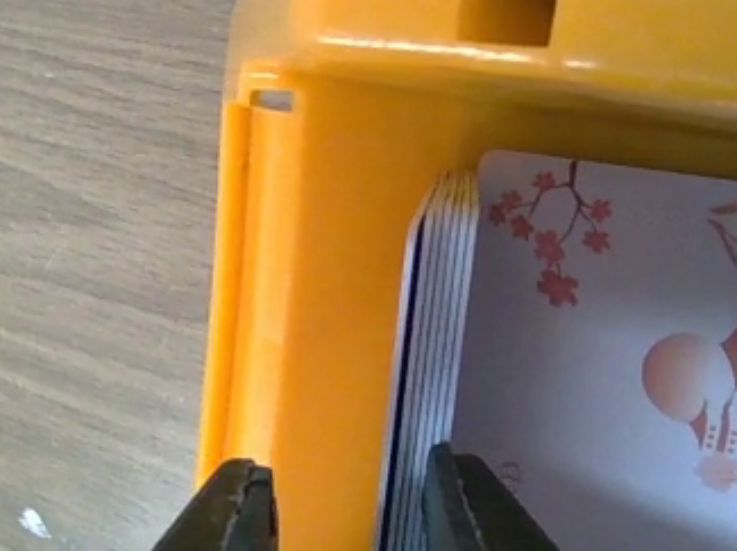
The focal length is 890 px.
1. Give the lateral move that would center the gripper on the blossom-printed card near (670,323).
4.1cm to the right
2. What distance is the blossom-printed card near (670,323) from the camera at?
11.4cm
